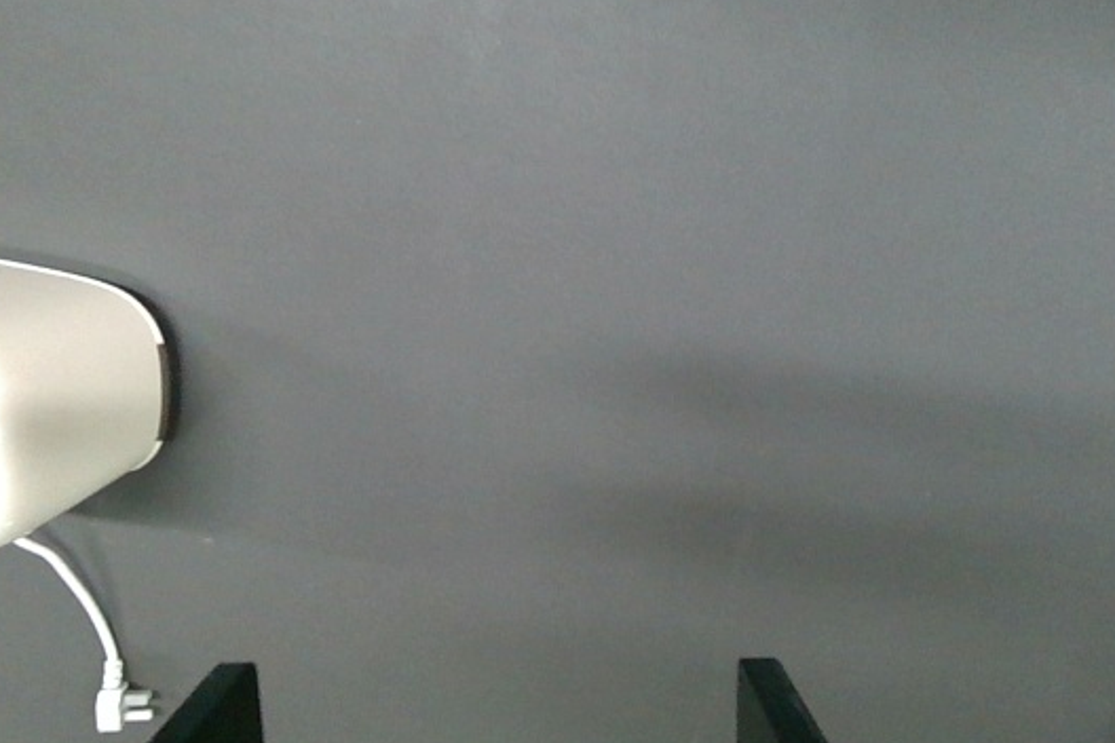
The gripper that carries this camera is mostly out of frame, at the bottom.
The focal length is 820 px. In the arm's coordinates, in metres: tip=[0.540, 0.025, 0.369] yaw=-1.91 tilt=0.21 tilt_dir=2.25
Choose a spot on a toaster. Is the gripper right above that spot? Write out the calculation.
Toaster: at (11, 416)
Where the gripper would land: (602, 343)
Offset right in the image ≈ -0.291 m
Offset up in the image ≈ -0.006 m
Image right, in the arm's axes = (cos(yaw), sin(yaw)) = (cos(-1.91), sin(-1.91)) = (-0.333, -0.943)
Image up, in the arm's axes = (-sin(yaw), cos(yaw)) = (0.943, -0.333)
Move = offset right * image right + offset up * image up = -0.291 * (-0.333, -0.943) + (-0.006) * (0.943, -0.333) = (0.091, 0.276) m
Target = tip + move = (0.540, 0.025) + (0.091, 0.276) = (0.631, 0.301) m
Length of the move = sqrt(0.091^2 + 0.276^2) = 0.291 m
Lined up (within 0.02 m)? 0.291 >= 0.02, so no
